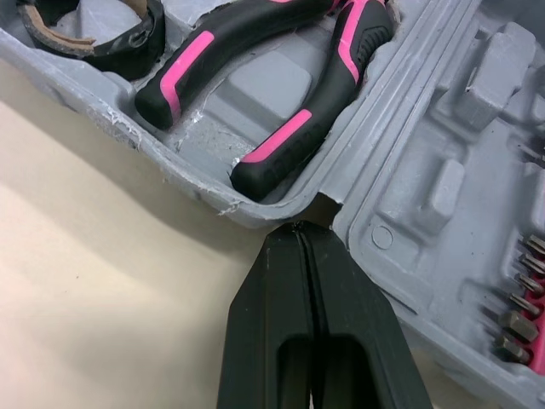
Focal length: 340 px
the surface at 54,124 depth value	105 mm.
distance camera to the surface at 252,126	107 mm.
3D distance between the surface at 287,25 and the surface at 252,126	42 mm.
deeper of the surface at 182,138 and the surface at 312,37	The surface at 312,37.
